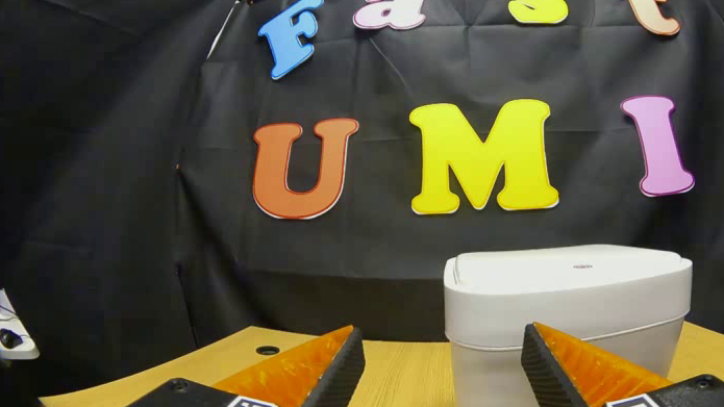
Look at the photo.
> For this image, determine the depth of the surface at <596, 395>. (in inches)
About 2.7 in from the camera.
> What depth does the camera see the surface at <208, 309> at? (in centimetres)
Somewhere near 81.7 cm.
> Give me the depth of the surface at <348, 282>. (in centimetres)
Somewhere near 72.2 cm.
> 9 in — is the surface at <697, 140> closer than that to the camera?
no
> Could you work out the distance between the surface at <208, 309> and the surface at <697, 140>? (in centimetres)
About 136.5 cm, straight-line.
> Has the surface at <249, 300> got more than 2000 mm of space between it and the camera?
no
